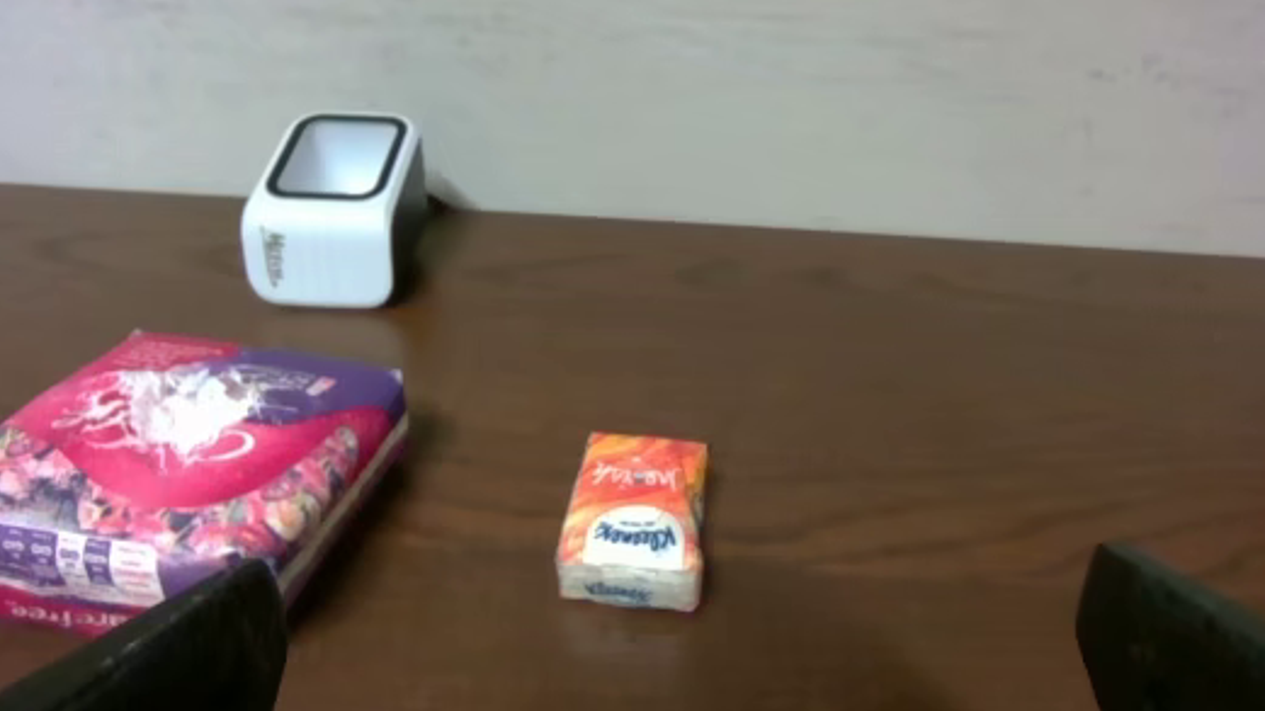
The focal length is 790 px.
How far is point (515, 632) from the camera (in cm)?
28.7
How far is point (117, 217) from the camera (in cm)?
58.5
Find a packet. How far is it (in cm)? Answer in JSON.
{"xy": [197, 459], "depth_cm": 27.6}
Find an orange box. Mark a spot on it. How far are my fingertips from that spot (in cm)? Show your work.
Where the fingertips would meet: at (666, 628), depth ≈ 9.5 cm
Orange box: at (630, 549), depth ≈ 28.7 cm
Forward = object depth - fingertip depth = 28.7 - 9.5 = 19.2 cm
Right of the fingertips ≈ -1.4 cm
Down from the fingertips ≈ 4.2 cm
Total distance = sqrt(forward^2 + right^2 + down^2) = sqrt(19.2^2 + (-1.4)^2 + 4.2^2) = 19.7 cm
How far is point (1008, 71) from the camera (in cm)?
54.5
